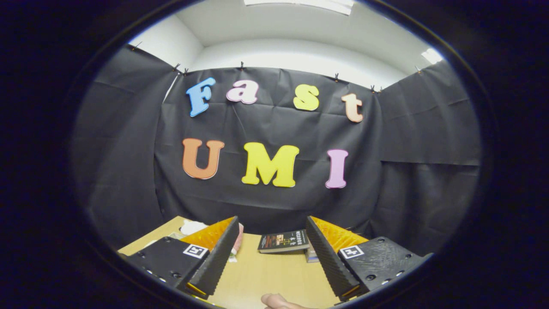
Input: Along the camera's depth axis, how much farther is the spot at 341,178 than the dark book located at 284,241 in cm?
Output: 29.6 cm
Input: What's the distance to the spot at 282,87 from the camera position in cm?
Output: 95.4 cm
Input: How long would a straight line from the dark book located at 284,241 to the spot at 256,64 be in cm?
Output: 153.0 cm
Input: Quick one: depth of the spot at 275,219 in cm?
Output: 86.1 cm
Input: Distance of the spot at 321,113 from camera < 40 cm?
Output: no
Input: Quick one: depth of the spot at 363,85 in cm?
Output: 96.3 cm
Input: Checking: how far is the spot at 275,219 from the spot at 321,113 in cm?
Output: 93.1 cm
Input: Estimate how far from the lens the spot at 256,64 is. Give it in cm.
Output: 96.9 cm
